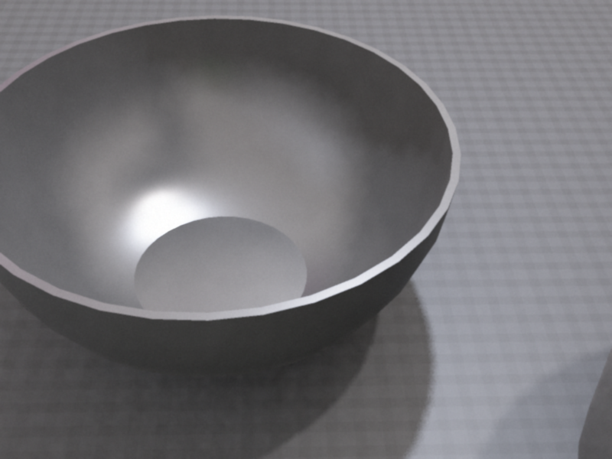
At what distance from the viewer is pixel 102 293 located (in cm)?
34.5

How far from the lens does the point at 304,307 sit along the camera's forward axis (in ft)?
0.816

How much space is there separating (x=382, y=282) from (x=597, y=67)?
1.012ft

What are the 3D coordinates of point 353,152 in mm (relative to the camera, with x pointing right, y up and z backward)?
(22, 35, -378)

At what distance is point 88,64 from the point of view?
36.5cm

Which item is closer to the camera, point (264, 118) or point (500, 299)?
point (500, 299)

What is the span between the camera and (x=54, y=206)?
35.3 cm

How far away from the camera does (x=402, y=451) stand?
30.1 cm

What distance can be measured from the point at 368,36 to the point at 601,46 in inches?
5.85

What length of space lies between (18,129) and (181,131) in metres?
0.080

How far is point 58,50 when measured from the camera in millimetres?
353

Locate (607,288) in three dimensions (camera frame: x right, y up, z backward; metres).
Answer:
(0.133, -0.026, -0.365)

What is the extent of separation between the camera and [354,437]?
0.305m

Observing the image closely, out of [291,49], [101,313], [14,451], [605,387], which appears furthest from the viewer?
[291,49]

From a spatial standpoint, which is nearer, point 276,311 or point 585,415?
point 276,311

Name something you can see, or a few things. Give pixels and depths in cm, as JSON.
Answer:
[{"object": "bowl", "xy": [217, 190], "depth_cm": 39.6}]

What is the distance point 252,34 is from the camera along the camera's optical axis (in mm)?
381

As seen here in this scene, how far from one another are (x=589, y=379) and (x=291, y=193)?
15.6 centimetres
